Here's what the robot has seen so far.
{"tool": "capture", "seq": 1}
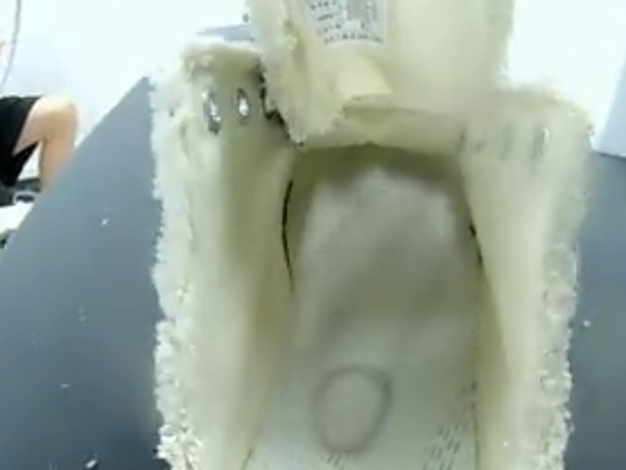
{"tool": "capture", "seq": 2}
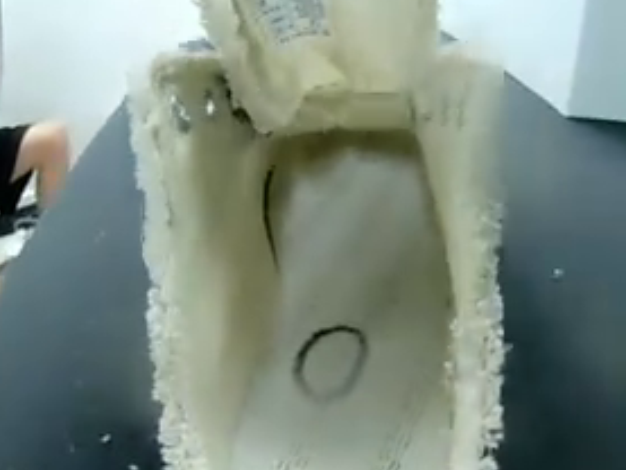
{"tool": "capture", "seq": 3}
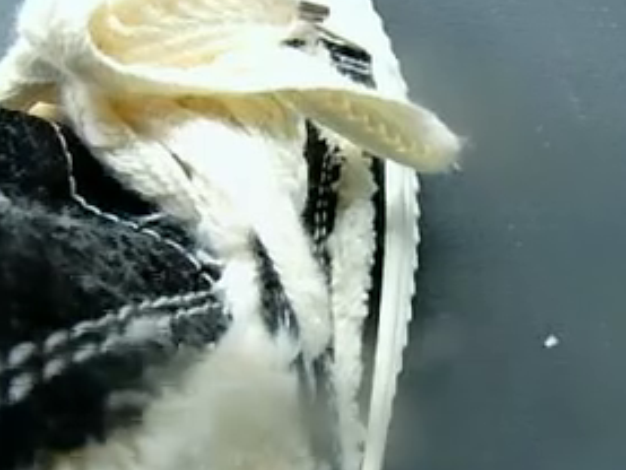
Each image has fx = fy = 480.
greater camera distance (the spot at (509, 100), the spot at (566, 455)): The spot at (509, 100)
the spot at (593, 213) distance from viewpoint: 123 mm
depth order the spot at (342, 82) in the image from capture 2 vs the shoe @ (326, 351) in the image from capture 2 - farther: The spot at (342, 82) in the image from capture 2
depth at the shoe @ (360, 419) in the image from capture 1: 126 mm
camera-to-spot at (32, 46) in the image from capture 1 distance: 1367 mm
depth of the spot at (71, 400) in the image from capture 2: 158 mm
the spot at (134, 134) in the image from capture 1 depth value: 324 mm
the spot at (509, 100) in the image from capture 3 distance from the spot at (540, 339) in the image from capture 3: 71 mm
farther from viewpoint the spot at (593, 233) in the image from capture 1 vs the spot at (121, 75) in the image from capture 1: The spot at (121, 75) in the image from capture 1
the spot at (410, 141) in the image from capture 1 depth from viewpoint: 179 mm
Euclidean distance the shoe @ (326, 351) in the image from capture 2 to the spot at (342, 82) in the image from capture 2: 100 mm
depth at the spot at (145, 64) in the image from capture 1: 1475 mm
